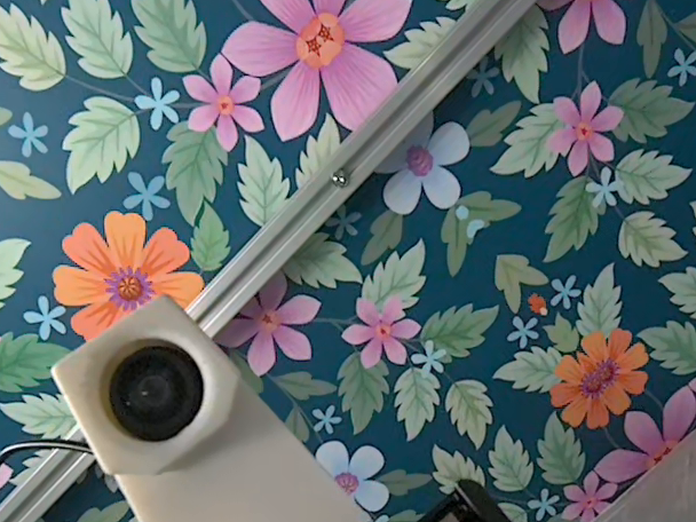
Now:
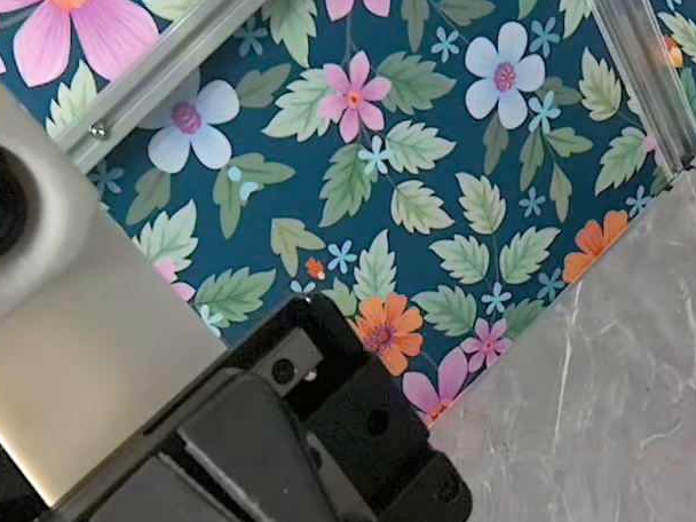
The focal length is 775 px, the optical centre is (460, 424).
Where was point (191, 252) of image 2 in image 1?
[419, 289]
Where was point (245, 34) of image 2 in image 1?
[478, 75]
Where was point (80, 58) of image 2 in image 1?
[327, 112]
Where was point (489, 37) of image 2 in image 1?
out of view
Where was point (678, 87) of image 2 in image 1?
out of view
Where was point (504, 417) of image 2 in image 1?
out of view
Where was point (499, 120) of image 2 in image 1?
out of view
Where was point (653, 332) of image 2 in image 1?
out of view
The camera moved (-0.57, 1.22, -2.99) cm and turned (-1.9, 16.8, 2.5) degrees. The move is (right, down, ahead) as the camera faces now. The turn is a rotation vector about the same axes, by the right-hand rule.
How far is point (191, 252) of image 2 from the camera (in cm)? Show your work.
In image 1: (419, 289)
Lens distortion: small, but non-square pixels can throw off triangulation
Depth by eye: about 69.5 cm
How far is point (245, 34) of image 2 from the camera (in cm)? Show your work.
In image 1: (478, 75)
Lens distortion: small, but non-square pixels can throw off triangulation
Depth by eye: about 64.2 cm
